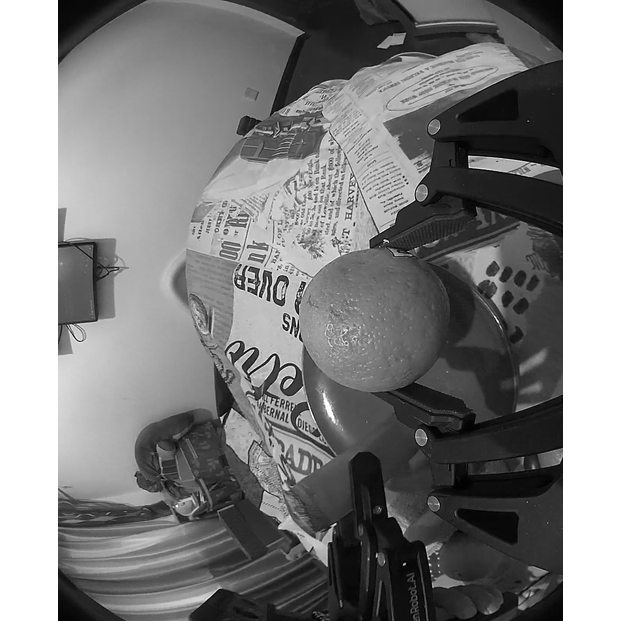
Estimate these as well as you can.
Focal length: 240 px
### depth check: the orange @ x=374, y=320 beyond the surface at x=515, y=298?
nope

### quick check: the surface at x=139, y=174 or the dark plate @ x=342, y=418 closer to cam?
It looks like the dark plate @ x=342, y=418 is nearer.

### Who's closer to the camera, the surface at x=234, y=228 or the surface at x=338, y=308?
The surface at x=338, y=308 is nearer.

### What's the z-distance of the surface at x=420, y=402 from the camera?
Roughly 79 mm.

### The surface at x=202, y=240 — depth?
437 mm.

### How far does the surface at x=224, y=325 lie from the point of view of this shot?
Close to 409 mm.

